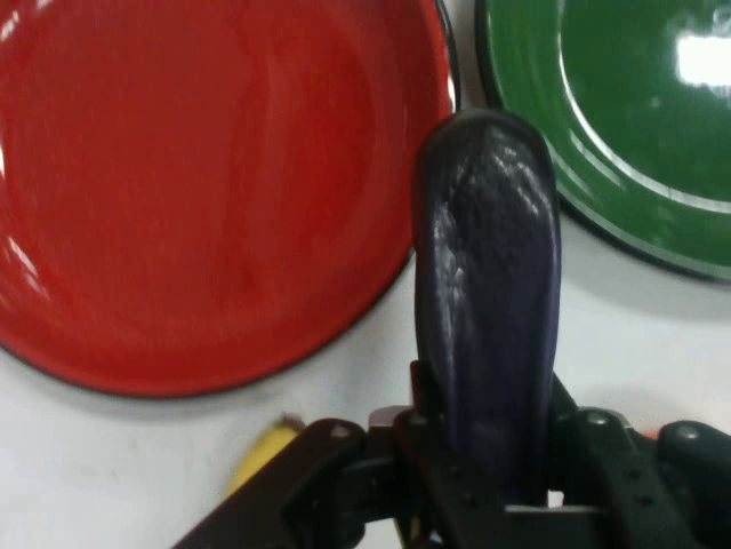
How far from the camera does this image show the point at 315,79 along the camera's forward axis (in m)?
0.312

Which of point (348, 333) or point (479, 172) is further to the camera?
point (348, 333)

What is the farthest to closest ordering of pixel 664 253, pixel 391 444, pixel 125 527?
pixel 125 527 > pixel 664 253 > pixel 391 444

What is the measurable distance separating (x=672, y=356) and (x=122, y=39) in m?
0.281

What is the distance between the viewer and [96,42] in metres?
0.327

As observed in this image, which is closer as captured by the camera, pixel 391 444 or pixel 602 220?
pixel 391 444

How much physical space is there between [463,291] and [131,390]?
0.183 m

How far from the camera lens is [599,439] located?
0.126 metres

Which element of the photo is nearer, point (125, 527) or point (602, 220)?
point (602, 220)

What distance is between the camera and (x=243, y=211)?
312 millimetres

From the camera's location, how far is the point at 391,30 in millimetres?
301

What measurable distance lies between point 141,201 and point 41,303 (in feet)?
0.208

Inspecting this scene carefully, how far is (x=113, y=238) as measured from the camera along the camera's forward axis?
1.047 ft

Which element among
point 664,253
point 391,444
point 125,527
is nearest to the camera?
point 391,444

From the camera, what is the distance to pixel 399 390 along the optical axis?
0.983ft

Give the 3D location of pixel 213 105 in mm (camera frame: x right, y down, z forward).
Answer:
(-70, -77, 318)

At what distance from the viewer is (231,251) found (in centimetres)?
31.1

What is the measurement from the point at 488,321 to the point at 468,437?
0.026m

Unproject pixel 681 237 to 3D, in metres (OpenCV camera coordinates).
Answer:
(0.123, -0.014, 0.273)

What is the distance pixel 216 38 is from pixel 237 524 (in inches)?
10.42

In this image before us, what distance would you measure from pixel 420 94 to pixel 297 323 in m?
0.110

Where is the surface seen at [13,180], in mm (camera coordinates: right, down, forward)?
(-166, -44, 329)

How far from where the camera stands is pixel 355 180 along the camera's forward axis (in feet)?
1.000
